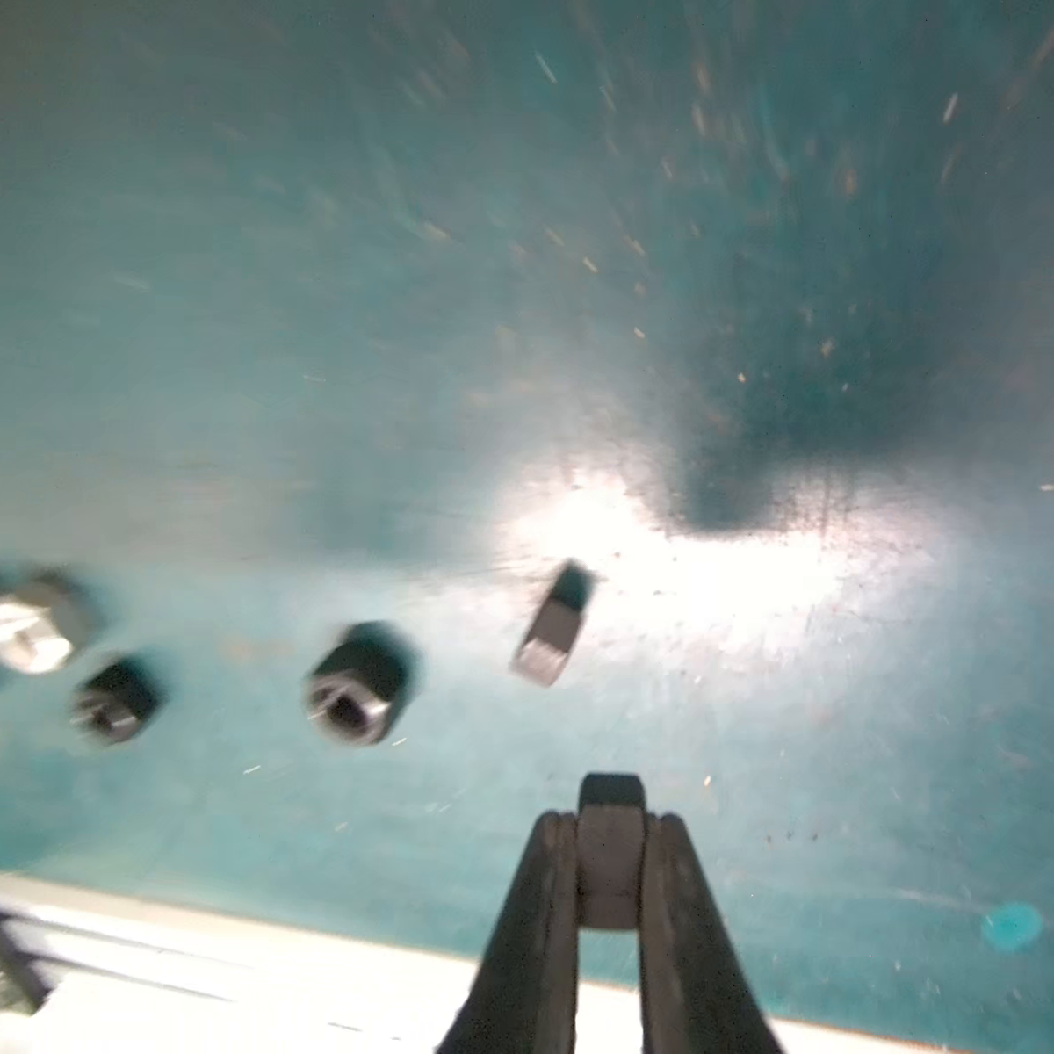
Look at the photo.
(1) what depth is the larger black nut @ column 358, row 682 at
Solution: 15.4 cm
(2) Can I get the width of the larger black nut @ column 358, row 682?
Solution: 2.4 cm
